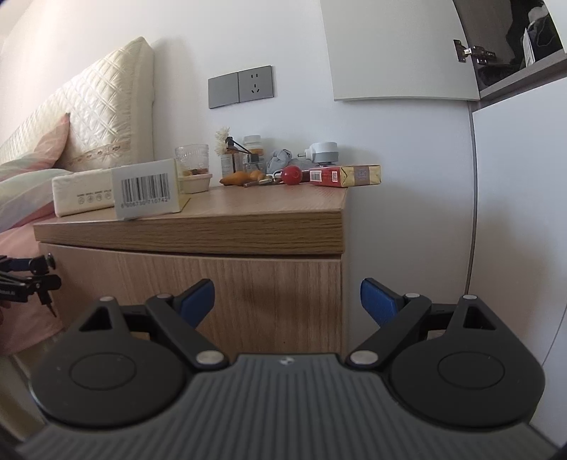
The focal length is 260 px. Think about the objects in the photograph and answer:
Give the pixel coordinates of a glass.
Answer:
(192, 160)

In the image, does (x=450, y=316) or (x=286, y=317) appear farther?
(x=286, y=317)

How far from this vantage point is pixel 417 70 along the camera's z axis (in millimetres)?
460

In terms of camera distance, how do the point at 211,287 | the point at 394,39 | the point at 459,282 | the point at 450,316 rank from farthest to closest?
the point at 459,282 → the point at 394,39 → the point at 211,287 → the point at 450,316

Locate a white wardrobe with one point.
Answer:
(520,212)

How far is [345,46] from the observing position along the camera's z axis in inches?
19.22

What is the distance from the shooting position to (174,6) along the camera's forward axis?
1.842 ft

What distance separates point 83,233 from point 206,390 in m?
0.232

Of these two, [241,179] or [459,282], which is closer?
[241,179]

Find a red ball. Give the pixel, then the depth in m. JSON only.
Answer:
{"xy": [291, 175], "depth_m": 0.375}

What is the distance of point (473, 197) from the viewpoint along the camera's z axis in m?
0.508

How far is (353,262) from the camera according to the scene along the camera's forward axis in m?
0.609

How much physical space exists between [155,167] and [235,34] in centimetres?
58.9

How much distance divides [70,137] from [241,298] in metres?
0.816

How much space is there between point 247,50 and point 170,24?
0.310 meters

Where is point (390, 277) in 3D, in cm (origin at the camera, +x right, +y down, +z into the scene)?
(25.0, 14.3, 59.7)

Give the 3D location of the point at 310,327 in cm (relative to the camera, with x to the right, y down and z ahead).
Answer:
(1.5, 7.0, 16.1)

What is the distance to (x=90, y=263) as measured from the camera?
0.210m

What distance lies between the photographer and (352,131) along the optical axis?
0.549m

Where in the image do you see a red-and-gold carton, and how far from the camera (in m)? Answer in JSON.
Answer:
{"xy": [345, 176], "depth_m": 0.261}

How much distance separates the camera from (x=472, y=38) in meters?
0.395
